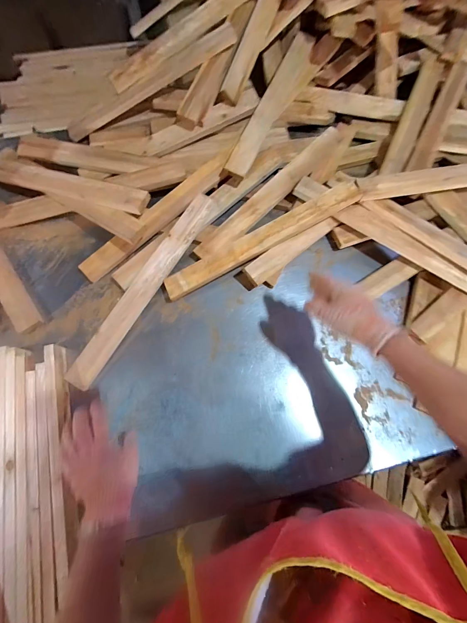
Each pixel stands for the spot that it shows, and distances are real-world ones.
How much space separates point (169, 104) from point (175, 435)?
0.846 metres

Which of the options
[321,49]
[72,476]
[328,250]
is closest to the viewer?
[72,476]

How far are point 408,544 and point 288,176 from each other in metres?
0.703

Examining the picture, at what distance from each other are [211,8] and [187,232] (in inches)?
24.39

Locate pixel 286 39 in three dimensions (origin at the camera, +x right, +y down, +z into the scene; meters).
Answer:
(0.156, -0.792, 0.831)

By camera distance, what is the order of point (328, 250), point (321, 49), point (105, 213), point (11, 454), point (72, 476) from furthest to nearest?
point (321, 49)
point (328, 250)
point (105, 213)
point (11, 454)
point (72, 476)

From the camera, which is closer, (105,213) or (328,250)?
(105,213)

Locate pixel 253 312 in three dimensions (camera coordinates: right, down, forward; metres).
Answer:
(0.045, 0.001, 0.655)

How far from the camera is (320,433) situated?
0.573 meters

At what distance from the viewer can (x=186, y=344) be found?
632mm

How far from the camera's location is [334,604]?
0.197 metres

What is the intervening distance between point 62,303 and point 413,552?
2.332 ft

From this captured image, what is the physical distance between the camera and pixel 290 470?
55.8 cm

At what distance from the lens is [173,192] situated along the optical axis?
26.46 inches

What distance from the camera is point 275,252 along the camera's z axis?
2.104 ft

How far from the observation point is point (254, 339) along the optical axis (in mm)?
634

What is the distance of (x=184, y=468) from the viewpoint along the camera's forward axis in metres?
0.555

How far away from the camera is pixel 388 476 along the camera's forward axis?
4.005ft

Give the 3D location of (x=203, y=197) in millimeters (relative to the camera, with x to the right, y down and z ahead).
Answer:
(-70, -268, 670)

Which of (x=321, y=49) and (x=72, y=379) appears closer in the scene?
(x=72, y=379)

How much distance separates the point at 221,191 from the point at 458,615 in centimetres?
72.6

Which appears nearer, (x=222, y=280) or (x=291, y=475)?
(x=291, y=475)

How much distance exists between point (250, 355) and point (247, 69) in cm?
73.2
